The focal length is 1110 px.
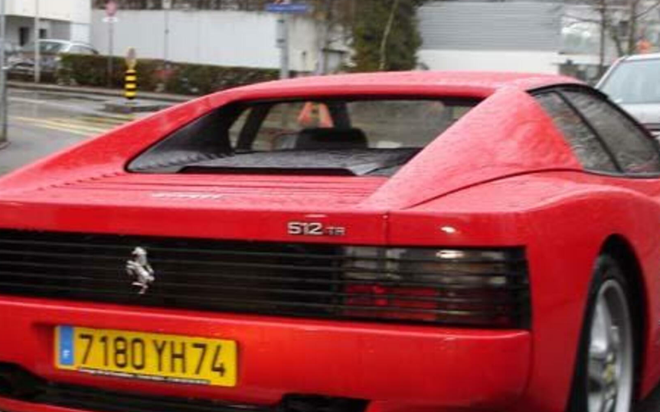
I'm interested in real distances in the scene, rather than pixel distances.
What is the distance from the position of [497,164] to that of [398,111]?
33.0 inches

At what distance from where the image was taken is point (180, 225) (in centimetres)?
318

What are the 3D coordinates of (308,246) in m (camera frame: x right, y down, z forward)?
(-0.06, 0.11, 3.06)

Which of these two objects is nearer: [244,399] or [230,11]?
[244,399]

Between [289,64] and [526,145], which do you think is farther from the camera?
[289,64]

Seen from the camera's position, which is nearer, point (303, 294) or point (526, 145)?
point (303, 294)

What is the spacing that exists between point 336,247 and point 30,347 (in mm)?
1021

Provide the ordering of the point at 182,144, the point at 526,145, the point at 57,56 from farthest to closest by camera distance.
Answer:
the point at 57,56
the point at 182,144
the point at 526,145

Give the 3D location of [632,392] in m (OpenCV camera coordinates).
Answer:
(1.03, 0.64, 3.82)

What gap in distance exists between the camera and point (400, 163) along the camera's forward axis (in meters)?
4.07

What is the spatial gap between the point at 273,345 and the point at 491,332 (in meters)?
0.58

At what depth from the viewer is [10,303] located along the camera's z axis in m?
3.35

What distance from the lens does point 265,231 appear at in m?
3.08

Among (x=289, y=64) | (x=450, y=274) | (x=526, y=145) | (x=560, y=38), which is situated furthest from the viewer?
(x=560, y=38)

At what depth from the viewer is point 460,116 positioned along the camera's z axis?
4.11m

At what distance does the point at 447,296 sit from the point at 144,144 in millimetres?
1830

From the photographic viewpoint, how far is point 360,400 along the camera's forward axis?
120 inches

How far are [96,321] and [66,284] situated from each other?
19 cm

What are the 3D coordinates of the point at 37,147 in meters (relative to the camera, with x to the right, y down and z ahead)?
(-4.93, -0.98, 18.61)

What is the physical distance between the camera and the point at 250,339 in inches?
120

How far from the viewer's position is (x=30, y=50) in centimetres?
3834

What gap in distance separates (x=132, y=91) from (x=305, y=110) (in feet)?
79.7

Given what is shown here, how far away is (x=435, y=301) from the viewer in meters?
2.92
